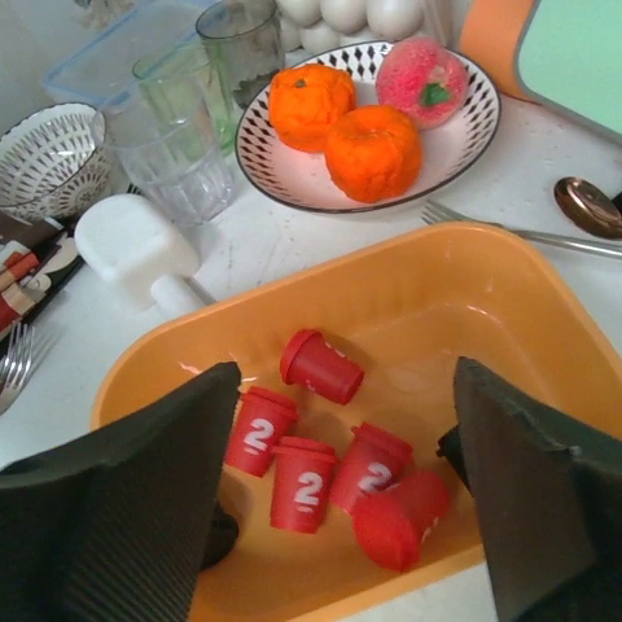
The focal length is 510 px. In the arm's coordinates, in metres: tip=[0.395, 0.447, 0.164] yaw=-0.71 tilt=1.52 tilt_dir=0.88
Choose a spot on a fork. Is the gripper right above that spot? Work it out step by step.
Fork: pixel (14, 369)
Spot straight below the gripper: (382, 496)
Gap right in the image: about -0.263 m
Gap up in the image: about 0.106 m
Image right, in the arm's axes = (cos(yaw), sin(yaw)) = (cos(-0.71), sin(-0.71)) = (0.758, -0.652)
Image up, in the arm's axes = (-sin(yaw), cos(yaw)) = (0.652, 0.758)
Move = gap right * image right + gap up * image up = -0.263 * (0.758, -0.652) + 0.106 * (0.652, 0.758) = (-0.130, 0.252) m
Target = tip + move = (0.395, 0.447) + (-0.130, 0.252) = (0.265, 0.699) m
Distance to move = sqrt((-0.130)^2 + 0.252^2) = 0.284 m
Lined up (within 0.02 m)? 0.284 >= 0.02, so no
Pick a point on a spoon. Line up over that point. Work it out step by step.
Spoon: pixel (579, 200)
Spot straight below the gripper: (382, 496)
Gap right in the image: about 0.137 m
Gap up in the image: about 0.186 m
Image right, in the arm's axes = (cos(yaw), sin(yaw)) = (cos(-0.71), sin(-0.71)) = (0.758, -0.652)
Image up, in the arm's axes = (-sin(yaw), cos(yaw)) = (0.652, 0.758)
Move = gap right * image right + gap up * image up = 0.137 * (0.758, -0.652) + 0.186 * (0.652, 0.758) = (0.225, 0.052) m
Target = tip + move = (0.395, 0.447) + (0.225, 0.052) = (0.620, 0.499) m
Distance to move = sqrt(0.225^2 + 0.052^2) = 0.231 m
Lined up before the move (within 0.02 m)? 0.231 >= 0.02, so no
